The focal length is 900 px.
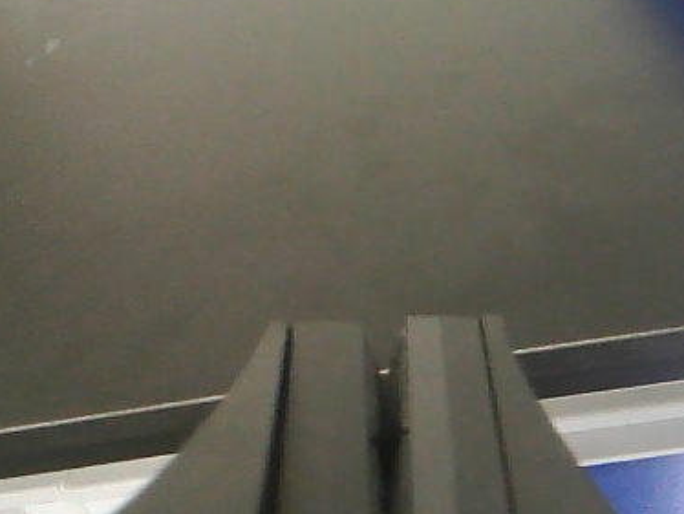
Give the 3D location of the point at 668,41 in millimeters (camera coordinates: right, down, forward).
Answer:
(135, -88, 356)

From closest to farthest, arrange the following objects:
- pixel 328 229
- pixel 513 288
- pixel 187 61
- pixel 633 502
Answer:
pixel 513 288
pixel 328 229
pixel 633 502
pixel 187 61

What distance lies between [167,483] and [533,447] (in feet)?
0.112

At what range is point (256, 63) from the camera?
41.5cm

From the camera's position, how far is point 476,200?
1.032 ft

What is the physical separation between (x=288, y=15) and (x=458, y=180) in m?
0.165

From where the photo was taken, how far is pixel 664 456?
347mm

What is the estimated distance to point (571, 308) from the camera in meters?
0.271

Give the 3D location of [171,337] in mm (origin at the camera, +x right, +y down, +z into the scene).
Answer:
(-56, 26, 302)

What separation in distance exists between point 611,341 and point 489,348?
16.9 centimetres

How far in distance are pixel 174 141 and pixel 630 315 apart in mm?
207

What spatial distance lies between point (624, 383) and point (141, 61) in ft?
0.930

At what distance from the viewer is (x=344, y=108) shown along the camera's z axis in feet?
1.220

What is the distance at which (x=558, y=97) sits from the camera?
0.345 metres

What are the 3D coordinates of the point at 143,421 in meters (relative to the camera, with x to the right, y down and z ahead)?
(-0.060, 0.050, 0.285)

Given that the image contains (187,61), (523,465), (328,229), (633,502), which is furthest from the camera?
(187,61)

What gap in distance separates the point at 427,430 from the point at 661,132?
259 millimetres

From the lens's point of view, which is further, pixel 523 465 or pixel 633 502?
pixel 633 502

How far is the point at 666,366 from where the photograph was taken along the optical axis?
267 mm

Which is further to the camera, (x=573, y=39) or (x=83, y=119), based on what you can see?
(x=83, y=119)

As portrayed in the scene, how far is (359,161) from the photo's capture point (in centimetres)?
34.4

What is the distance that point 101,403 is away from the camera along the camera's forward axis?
0.947ft

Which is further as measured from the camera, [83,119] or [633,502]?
[83,119]
